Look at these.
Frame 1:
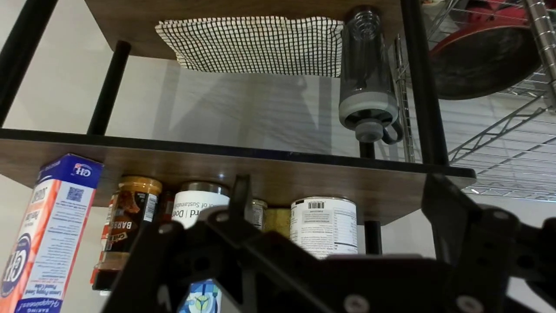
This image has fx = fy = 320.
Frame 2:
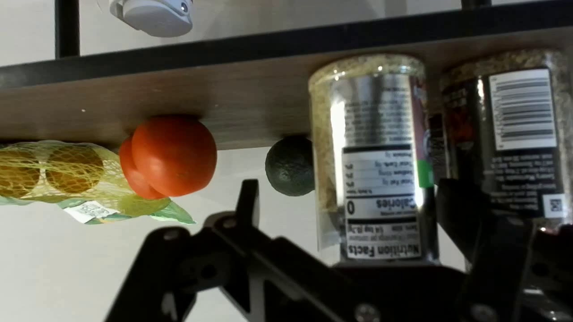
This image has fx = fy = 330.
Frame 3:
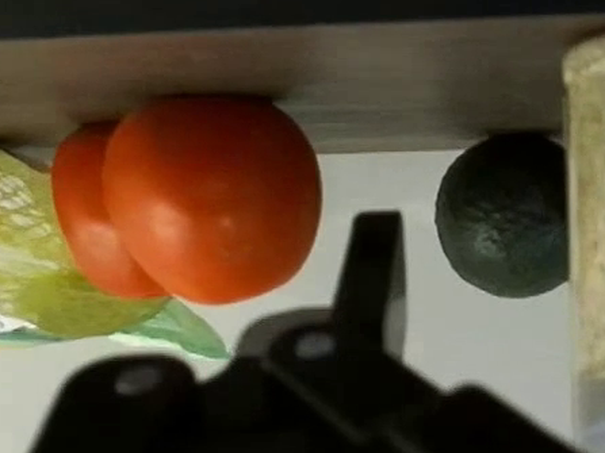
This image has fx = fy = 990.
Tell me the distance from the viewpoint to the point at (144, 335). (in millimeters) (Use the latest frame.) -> Approximately 482 millimeters.
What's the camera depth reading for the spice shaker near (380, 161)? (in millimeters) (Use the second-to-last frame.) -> It's about 131 millimeters away.
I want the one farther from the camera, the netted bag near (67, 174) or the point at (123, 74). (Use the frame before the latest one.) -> The netted bag near (67, 174) is the more distant one.
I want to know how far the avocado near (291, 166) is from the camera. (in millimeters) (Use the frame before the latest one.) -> Maybe 337 millimeters.
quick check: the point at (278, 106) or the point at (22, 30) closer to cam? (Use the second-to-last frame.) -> The point at (278, 106) is nearer.
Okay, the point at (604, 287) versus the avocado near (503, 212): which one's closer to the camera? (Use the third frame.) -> The point at (604, 287) is closer to the camera.
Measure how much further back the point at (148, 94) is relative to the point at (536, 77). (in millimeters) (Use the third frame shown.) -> Approximately 39 millimeters.
